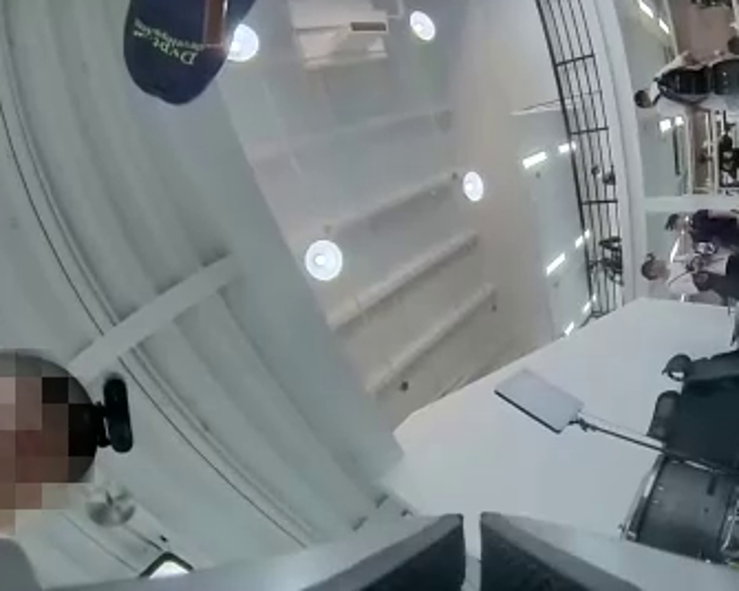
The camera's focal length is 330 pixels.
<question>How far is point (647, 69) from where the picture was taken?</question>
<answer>~390.3 cm</answer>
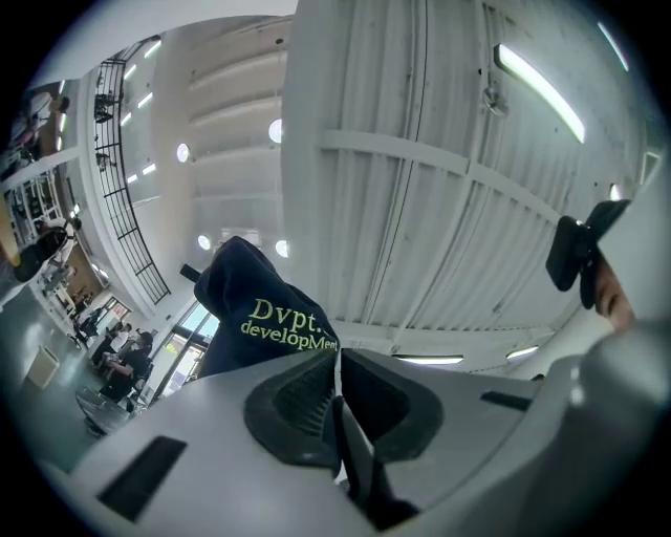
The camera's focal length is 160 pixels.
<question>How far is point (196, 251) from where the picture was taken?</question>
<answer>~483.2 cm</answer>
